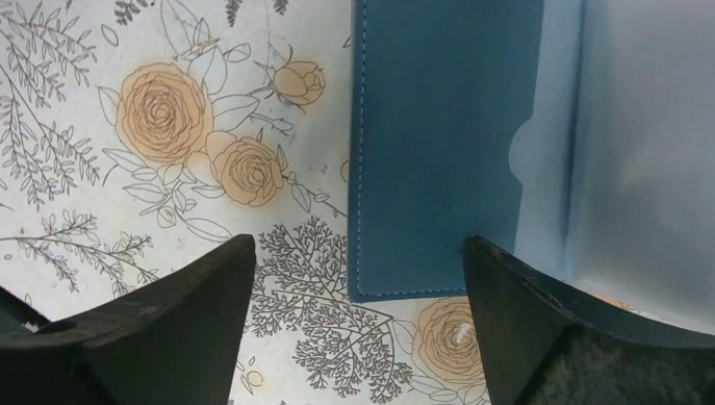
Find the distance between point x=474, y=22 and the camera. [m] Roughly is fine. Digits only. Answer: 0.14
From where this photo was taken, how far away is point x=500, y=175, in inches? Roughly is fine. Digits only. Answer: 6
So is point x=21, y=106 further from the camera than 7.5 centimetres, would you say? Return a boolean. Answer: True
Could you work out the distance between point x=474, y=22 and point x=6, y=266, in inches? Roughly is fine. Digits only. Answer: 9
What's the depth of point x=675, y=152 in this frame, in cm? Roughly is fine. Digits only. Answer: 13
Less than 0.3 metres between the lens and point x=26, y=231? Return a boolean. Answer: True
